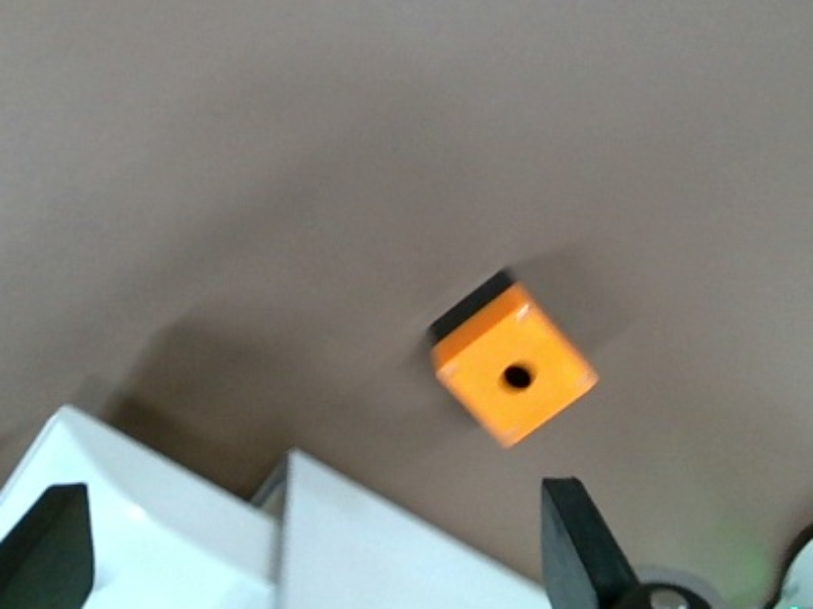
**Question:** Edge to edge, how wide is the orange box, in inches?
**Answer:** approx. 3.8 inches

